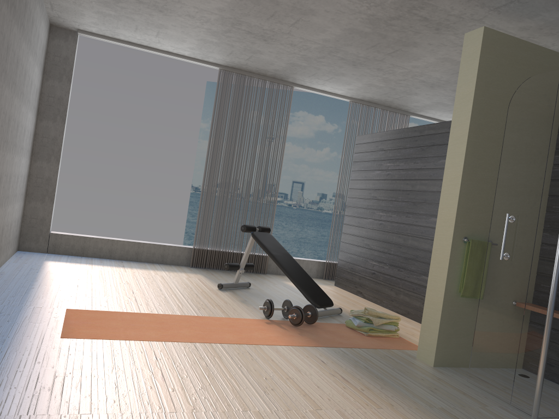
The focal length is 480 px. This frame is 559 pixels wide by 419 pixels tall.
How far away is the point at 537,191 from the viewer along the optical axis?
294 centimetres

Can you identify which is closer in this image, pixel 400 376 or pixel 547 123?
pixel 547 123

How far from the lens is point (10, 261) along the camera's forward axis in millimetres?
5151

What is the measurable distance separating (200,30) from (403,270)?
3.47 metres

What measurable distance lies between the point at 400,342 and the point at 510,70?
2342 mm

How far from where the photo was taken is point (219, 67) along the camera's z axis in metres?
6.51

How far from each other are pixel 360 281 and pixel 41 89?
4.60 metres

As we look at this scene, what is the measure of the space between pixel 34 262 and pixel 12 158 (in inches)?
50.8

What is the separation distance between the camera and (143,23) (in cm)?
532

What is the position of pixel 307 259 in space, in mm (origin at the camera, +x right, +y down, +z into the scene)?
(428, 761, 7374)

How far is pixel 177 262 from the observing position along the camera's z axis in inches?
259

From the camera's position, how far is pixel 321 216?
36.0 meters

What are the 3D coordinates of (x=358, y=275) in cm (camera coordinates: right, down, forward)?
(103, 86, 631)

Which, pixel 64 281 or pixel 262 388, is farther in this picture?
pixel 64 281

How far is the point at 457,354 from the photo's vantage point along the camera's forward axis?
11.8 feet

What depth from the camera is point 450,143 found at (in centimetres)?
369

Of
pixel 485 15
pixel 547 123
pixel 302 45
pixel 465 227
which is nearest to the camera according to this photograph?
pixel 547 123

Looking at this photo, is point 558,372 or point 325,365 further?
point 325,365

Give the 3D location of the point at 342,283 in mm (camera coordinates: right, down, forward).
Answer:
(866, 1016, 6652)

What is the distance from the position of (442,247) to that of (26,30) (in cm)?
402

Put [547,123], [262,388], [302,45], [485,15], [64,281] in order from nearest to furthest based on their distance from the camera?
[262,388], [547,123], [485,15], [64,281], [302,45]

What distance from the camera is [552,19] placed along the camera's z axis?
12.5ft

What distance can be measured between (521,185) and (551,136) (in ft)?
1.12
